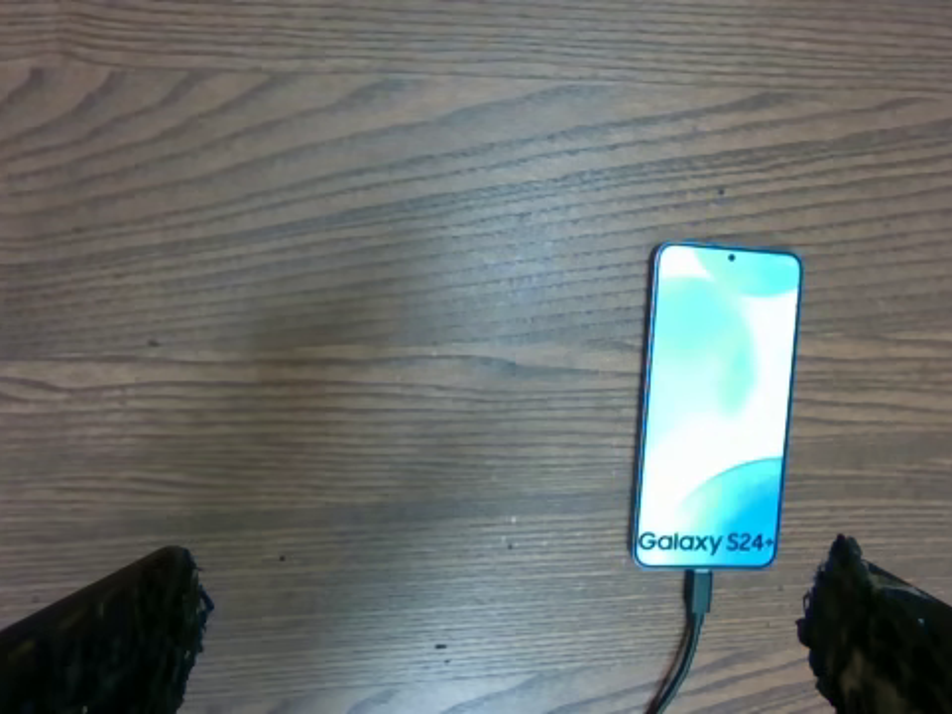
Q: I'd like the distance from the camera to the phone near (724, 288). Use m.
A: 0.307 meters.
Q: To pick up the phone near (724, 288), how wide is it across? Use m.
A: 0.074 meters.
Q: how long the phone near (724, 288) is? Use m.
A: 0.155 meters.
